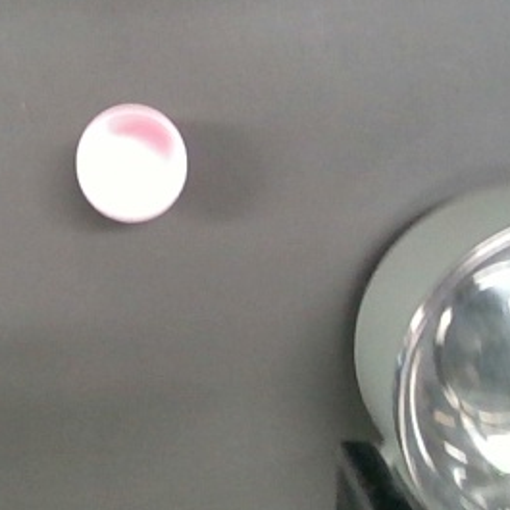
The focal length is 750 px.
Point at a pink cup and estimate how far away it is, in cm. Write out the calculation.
Location: (131, 162)
Opposite edges: (131, 104), (131, 222)
Size in pixels = 222 - 104 = 118 px
Actual size ≈ 8.2 cm
Distance = focal length · actual size / size in pixels = 750 · 8.2 / 118 = 52.1 cm
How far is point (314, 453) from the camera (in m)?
0.619
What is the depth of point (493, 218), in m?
0.500
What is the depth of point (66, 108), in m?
0.591
